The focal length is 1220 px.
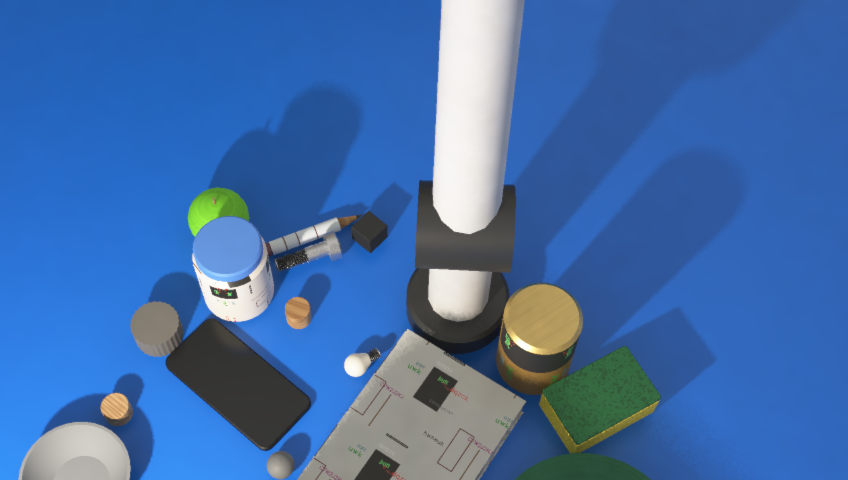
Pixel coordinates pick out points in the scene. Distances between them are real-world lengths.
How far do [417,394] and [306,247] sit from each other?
202mm

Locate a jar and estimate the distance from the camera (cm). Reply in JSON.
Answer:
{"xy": [233, 268], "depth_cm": 115.4}

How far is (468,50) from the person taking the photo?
2.950 ft

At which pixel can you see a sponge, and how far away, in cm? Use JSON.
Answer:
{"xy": [599, 400], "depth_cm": 116.5}

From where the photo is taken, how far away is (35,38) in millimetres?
1407

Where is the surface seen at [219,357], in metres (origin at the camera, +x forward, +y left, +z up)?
(1.213, 0.204, -0.117)

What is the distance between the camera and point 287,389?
3.930ft

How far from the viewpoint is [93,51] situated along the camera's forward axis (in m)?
1.400

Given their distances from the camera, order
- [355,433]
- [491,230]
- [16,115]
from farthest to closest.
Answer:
[16,115]
[355,433]
[491,230]

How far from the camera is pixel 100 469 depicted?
116.0cm

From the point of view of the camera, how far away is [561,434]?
1176mm

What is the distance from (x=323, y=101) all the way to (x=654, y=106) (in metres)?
0.375

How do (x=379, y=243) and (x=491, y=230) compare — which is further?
(x=379, y=243)

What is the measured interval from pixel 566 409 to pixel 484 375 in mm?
98

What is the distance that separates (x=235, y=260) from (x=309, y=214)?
162 mm

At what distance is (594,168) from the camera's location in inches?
52.61

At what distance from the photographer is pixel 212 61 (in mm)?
1396

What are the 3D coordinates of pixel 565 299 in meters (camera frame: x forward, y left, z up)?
(1.137, -0.132, -0.056)

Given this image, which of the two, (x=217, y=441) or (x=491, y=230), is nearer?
(x=491, y=230)
